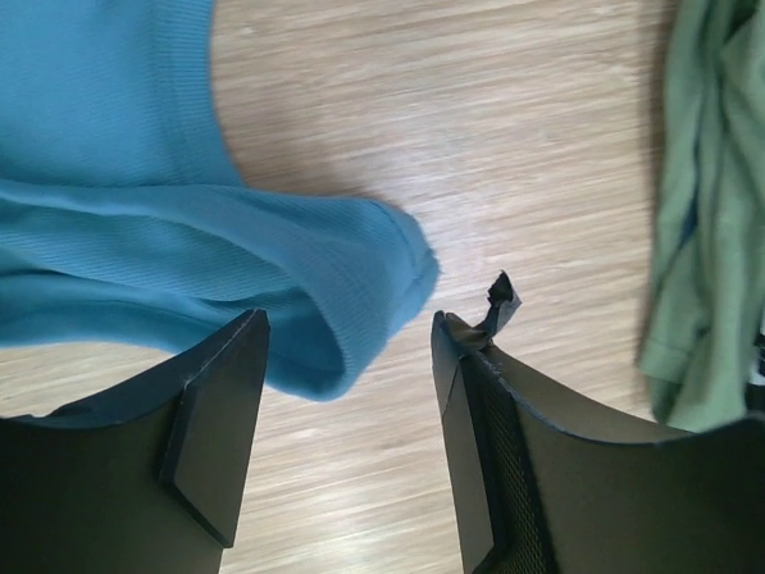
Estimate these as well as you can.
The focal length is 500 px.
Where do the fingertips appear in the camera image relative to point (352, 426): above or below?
The fingertips appear above point (352, 426) in the camera image.
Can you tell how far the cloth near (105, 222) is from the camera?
The cloth near (105, 222) sits about 0.192 m away.
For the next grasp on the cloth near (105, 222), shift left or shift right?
Looks like left.
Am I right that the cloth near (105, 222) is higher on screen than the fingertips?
Yes.
